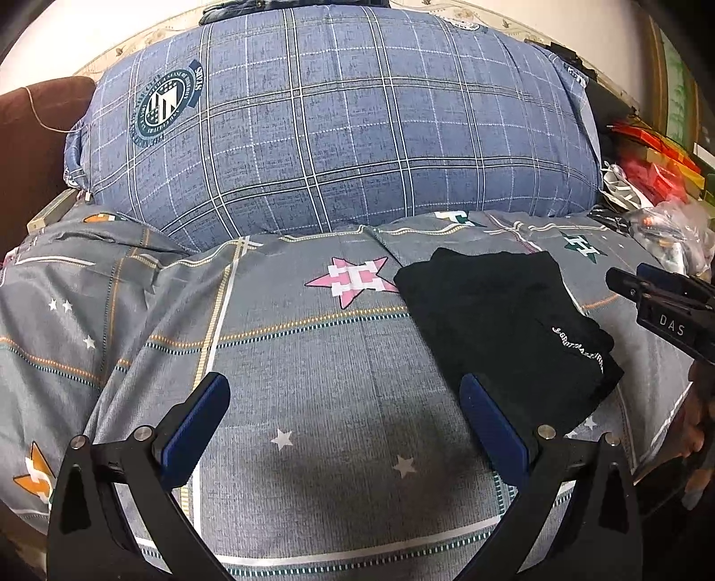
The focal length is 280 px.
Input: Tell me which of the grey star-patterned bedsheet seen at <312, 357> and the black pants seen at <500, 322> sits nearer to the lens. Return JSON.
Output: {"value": "black pants"}
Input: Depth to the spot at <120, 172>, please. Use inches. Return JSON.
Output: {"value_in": 13.0}
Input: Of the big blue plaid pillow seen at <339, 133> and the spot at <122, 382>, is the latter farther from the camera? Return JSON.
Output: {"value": false}
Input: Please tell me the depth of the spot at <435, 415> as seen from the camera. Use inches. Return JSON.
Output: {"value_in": 7.1}
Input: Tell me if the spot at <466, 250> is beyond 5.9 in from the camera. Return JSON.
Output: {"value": true}
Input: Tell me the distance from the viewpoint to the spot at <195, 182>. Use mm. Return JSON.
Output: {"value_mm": 368}
